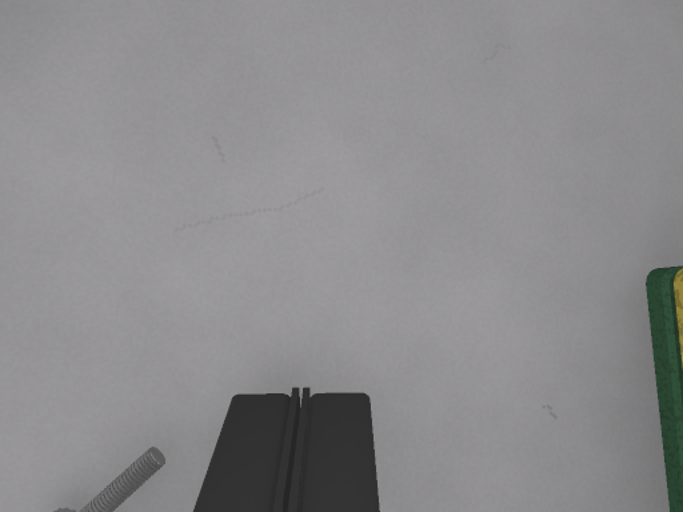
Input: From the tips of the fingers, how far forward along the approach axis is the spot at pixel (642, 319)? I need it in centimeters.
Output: 2.7 cm.
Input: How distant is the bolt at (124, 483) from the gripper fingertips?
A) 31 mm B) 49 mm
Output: A)
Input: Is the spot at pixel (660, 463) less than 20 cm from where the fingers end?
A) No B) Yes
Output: B)
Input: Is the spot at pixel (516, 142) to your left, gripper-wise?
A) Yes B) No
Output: B)
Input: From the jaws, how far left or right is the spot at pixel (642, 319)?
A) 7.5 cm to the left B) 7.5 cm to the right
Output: B)
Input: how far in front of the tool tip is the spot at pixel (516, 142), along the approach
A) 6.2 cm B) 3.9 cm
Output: B)
